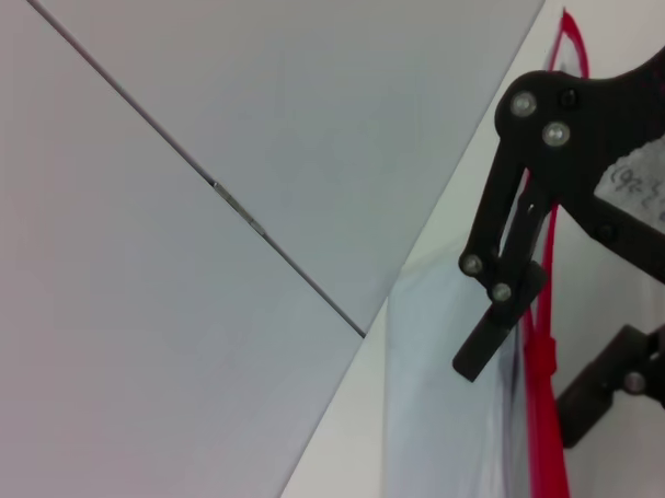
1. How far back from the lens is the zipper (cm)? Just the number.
42.8
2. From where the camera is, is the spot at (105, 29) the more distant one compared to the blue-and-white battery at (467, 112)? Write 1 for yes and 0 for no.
blue-and-white battery not found
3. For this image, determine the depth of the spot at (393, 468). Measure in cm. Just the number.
39.9
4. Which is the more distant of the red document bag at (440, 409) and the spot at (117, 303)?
red document bag at (440, 409)
